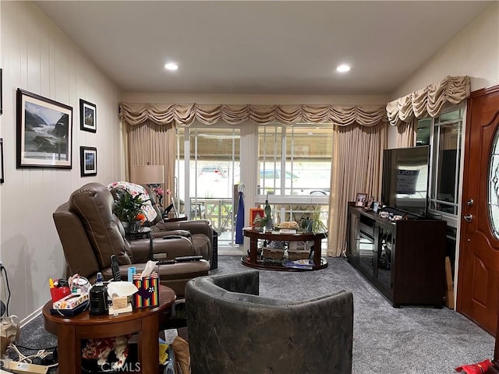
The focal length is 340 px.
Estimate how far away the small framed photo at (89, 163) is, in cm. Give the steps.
Edges: (88, 146), (88, 176)
Real size ≈ 32.8 cm
Size in the image = 176 − 146 = 30 px
Distance from the camera = focal length × real size / size in the image = 340 × 32.8 / 30 = 371.7 cm
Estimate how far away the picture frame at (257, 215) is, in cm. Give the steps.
Edges: (252, 207), (252, 226)
Real size ≈ 25.7 cm
Size in the image = 226 − 207 = 19 px
Distance from the camera = focal length × real size / size in the image = 340 × 25.7 / 19 = 459.9 cm
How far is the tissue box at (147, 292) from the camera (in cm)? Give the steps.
Edges: (152, 272), (152, 307)
Real size ≈ 17.0 cm
Size in the image = 307 − 272 = 35 px
Distance from the camera = focal length × real size / size in the image = 340 × 17.0 / 35 = 165.1 cm
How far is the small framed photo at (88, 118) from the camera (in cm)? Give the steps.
Edges: (87, 101), (88, 131)
Real size ≈ 33.4 cm
Size in the image = √((88 − 87)² + (131 − 101)²) = 30 px
Distance from the camera = focal length × real size / size in the image = 340 × 33.4 / 30 = 378.5 cm
